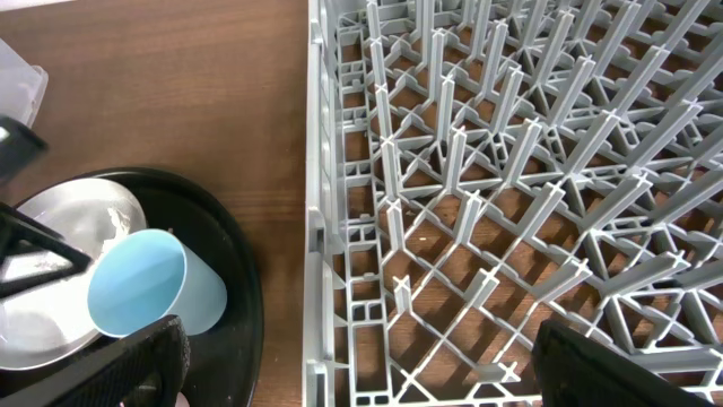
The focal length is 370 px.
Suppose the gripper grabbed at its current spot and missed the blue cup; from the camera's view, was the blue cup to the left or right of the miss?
left

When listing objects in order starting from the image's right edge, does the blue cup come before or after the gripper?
after

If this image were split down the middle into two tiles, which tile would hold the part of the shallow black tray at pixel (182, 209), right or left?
left

